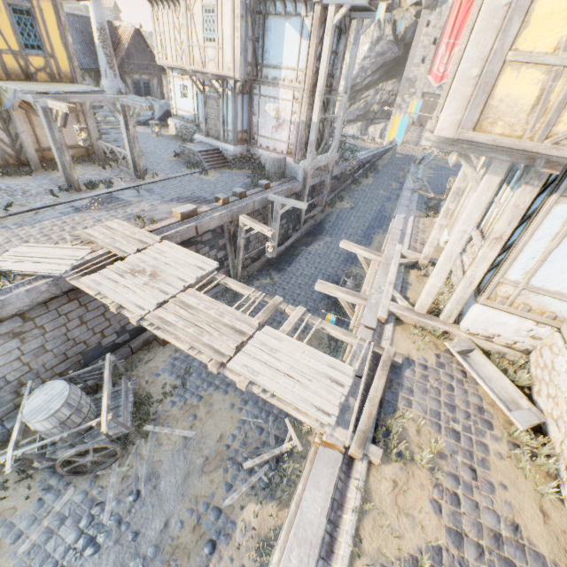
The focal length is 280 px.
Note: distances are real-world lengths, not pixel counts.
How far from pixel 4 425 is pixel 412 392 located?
9.44 metres

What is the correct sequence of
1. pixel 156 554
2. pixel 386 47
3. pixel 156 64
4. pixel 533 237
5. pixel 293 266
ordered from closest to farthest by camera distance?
pixel 533 237
pixel 156 554
pixel 293 266
pixel 156 64
pixel 386 47

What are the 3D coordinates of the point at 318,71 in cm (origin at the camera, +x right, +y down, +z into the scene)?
(161, -976, 1305)

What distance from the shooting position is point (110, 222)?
8.68m

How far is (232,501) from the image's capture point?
638 cm

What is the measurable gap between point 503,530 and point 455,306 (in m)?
3.91

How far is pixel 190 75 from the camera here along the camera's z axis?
550 inches

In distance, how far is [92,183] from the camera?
11352 millimetres

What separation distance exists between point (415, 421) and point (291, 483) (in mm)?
3714

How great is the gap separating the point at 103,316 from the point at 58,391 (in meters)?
2.51

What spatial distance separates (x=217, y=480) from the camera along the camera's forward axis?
22.0 feet

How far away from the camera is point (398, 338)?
6441 mm

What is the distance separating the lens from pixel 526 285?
18.4 feet

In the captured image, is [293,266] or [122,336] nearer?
[122,336]

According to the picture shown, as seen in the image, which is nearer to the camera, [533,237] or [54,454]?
[533,237]

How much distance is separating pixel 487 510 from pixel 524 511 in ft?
1.82

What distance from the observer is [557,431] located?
15.4ft

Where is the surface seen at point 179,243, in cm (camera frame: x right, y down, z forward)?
(-355, -138, 967)

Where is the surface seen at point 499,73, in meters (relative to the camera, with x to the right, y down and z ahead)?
(2.92, -2.85, 3.84)

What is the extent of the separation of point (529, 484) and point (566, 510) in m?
0.46

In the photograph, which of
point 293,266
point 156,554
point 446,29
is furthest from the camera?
point 446,29

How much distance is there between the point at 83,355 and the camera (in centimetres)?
802

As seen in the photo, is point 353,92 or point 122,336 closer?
point 122,336
